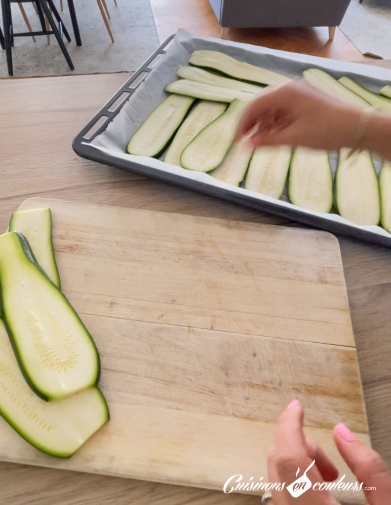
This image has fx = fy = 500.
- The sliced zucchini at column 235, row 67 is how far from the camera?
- 73.0 centimeters
